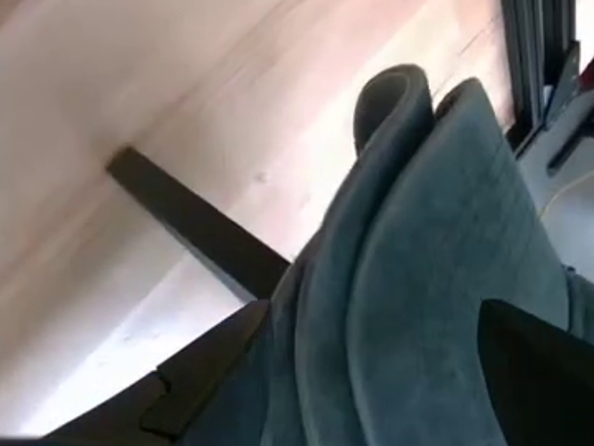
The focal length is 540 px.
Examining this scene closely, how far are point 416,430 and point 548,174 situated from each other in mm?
2860

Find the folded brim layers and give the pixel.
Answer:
(406, 245)

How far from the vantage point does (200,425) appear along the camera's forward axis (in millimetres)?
64

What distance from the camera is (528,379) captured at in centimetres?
8.2

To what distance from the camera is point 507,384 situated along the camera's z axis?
89mm

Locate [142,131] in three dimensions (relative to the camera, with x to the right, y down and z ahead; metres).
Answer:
(-0.068, -0.041, 0.244)

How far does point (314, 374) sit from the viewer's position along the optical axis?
0.379ft

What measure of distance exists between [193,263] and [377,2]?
0.599 ft

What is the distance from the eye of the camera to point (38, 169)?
8.66 inches

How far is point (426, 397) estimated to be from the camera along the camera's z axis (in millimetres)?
125

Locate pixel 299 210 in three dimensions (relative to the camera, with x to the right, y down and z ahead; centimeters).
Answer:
(0.2, -0.8, 33.5)

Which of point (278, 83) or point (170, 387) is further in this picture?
point (278, 83)

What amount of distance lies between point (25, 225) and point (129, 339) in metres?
0.088

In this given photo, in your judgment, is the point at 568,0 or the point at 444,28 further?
the point at 568,0

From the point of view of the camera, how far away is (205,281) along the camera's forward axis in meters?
0.306

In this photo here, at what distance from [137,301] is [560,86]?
41.3cm

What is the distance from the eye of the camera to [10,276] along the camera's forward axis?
230mm

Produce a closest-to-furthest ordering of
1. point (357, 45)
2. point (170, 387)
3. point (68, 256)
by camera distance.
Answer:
point (170, 387)
point (68, 256)
point (357, 45)
